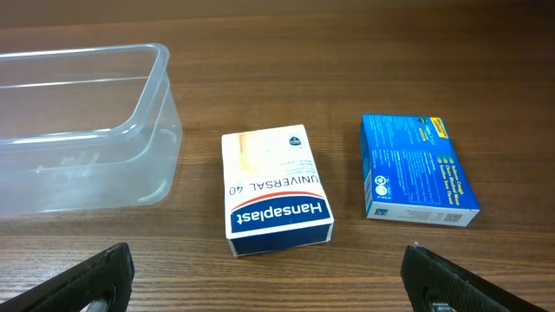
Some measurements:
Do you think the blue box at <416, 170> or pixel <367, 130> is closer to the camera? Reply in plain English.
From the camera's viewpoint, the closer of the blue box at <416, 170> and pixel <367, 130> is the blue box at <416, 170>.
Do you think pixel <25, 29> or the Hansaplast box at <276, 191> is closer to the camera? Reply in plain English.
From the camera's viewpoint, the closer of pixel <25, 29> and the Hansaplast box at <276, 191> is the Hansaplast box at <276, 191>.
Do you think pixel <56, 71> or pixel <177, 263> is closer to the camera? Reply in plain English.
From the camera's viewpoint, the closer of pixel <56, 71> and pixel <177, 263> is pixel <177, 263>.
Do you think pixel <264, 191> or pixel <50, 224> is closer to the camera? Reply in plain English.
From the camera's viewpoint, the closer of pixel <264, 191> and pixel <50, 224> is pixel <264, 191>.
